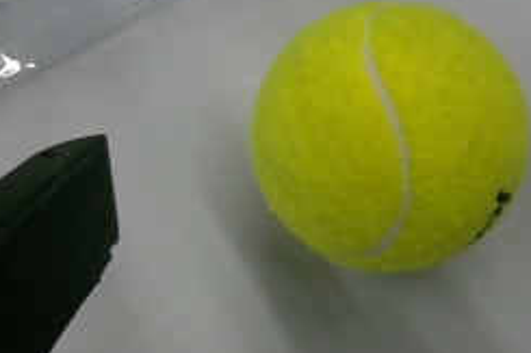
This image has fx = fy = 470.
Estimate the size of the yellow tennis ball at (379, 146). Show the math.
True span ≈ 5.9 cm
Endpoints: (301, 236), (478, 34)
Span in the image = sqrt((478 - 301)^2 + (236 - 34)^2) = 269 px
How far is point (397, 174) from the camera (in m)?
0.089
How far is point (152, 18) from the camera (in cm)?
17.6
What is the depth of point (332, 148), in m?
0.093
